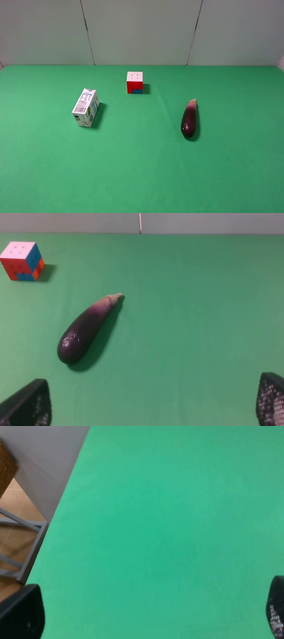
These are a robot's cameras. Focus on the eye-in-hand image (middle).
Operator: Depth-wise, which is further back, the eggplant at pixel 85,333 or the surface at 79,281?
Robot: The surface at 79,281
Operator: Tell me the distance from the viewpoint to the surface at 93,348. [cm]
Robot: Approx. 43 centimeters
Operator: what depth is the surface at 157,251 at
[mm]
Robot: Approx. 602 millimeters
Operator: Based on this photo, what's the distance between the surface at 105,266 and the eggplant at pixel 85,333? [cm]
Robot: Approx. 21 centimeters
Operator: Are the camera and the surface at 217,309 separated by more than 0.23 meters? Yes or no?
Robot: Yes
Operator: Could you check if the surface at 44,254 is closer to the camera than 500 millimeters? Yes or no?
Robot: No
